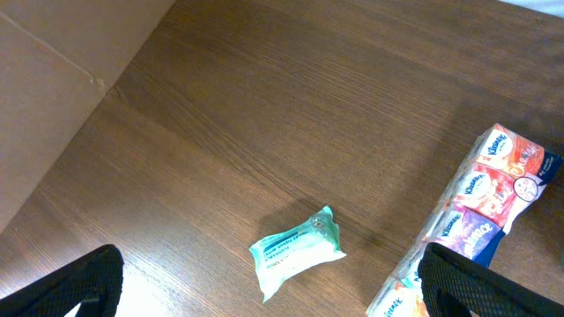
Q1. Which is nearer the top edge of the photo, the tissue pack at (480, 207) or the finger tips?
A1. The tissue pack at (480, 207)

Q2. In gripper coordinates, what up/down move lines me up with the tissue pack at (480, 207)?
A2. Down: 10.6 centimeters

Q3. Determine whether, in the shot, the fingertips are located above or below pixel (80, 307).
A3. Above

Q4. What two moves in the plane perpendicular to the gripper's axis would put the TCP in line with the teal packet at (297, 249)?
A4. Right: 1.7 centimeters, down: 17.1 centimeters

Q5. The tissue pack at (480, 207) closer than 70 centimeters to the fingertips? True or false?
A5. True

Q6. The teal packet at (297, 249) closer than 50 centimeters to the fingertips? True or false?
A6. True

